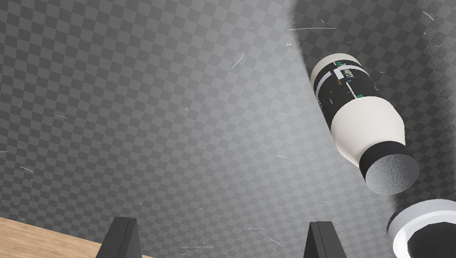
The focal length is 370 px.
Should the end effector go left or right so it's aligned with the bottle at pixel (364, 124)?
Right.
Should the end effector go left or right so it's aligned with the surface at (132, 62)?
Left.
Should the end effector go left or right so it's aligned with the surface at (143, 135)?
Left.
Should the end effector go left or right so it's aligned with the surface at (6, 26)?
Left.
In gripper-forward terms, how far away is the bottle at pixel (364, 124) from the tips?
The bottle at pixel (364, 124) is 104 millimetres ahead.
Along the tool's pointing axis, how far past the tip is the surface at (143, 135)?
Still 212 millimetres.
